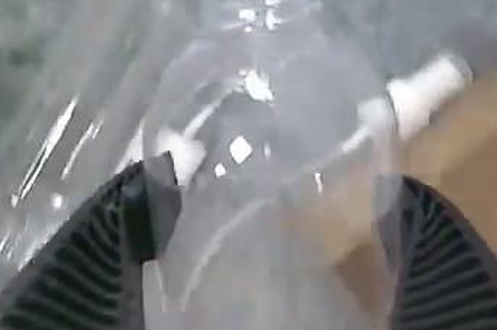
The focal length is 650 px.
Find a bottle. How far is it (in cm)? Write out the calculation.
Pixel: (67, 138)
Endpoints: (33, 88), (128, 143)
Span in the image = √((128 - 33)² + (143 - 88)²) = 110 px
Real span ≈ 4.0 cm
Depth = focal length × real span / span in the image = 650 × 4.0 / 110 = 23.6 cm
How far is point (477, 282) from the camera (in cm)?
9.6
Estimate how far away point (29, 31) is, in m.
0.24
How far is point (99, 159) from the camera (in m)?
0.24
